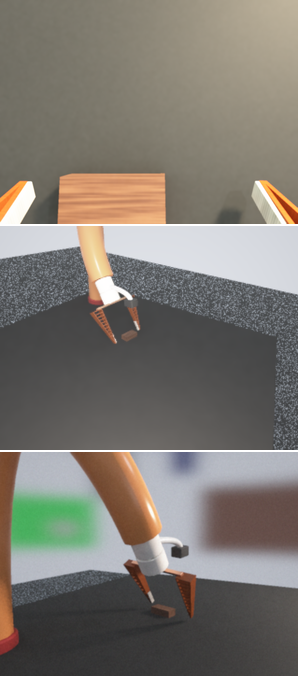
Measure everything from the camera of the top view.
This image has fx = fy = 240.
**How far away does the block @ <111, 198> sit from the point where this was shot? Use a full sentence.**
Seen from the camera, the block @ <111, 198> lies at a depth of 4.5 inches.

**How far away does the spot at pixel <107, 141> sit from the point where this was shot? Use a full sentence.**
Seen from the camera, the spot at pixel <107, 141> lies at a depth of 5.4 inches.

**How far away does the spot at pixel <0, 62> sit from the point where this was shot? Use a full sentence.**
Seen from the camera, the spot at pixel <0, 62> lies at a depth of 5.8 inches.

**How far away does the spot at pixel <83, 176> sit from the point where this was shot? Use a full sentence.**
Seen from the camera, the spot at pixel <83, 176> lies at a depth of 4.7 inches.

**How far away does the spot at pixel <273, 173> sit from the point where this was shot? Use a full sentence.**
Seen from the camera, the spot at pixel <273, 173> lies at a depth of 5.0 inches.

